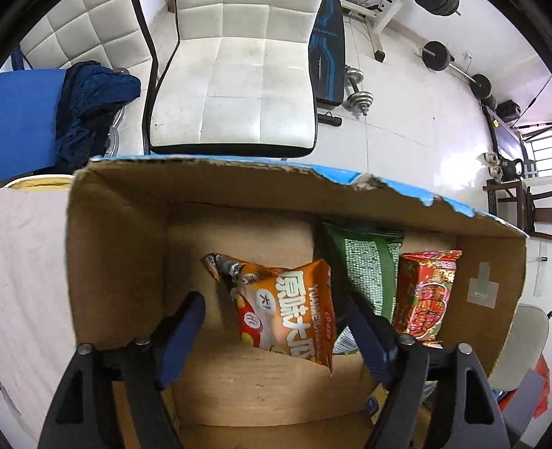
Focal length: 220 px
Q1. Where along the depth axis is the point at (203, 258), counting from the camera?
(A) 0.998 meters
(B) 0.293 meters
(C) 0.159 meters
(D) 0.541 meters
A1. (C) 0.159 meters

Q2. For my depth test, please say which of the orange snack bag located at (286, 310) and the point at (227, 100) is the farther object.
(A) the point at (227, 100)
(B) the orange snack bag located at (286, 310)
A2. (A) the point at (227, 100)

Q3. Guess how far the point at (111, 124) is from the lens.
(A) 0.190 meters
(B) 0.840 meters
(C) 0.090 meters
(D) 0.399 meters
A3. (D) 0.399 meters

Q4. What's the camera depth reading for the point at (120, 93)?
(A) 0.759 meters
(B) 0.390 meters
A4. (B) 0.390 meters

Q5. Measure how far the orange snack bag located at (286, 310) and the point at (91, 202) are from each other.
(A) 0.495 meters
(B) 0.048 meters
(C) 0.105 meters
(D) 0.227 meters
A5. (C) 0.105 meters

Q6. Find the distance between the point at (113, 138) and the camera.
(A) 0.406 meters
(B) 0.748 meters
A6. (A) 0.406 meters

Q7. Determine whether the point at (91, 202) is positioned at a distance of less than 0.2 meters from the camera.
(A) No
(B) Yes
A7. (B) Yes

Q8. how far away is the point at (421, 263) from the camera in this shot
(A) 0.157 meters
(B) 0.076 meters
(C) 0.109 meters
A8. (A) 0.157 meters

